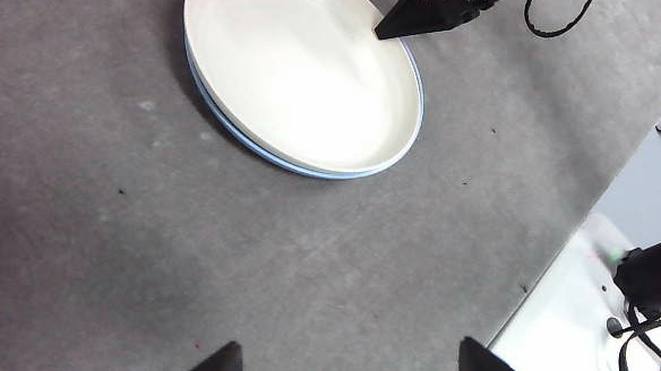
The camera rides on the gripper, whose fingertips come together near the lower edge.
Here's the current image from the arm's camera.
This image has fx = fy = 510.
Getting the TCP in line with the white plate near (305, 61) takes 4 centimeters to the left and 5 centimeters up.
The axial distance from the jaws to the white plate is 35 centimeters.
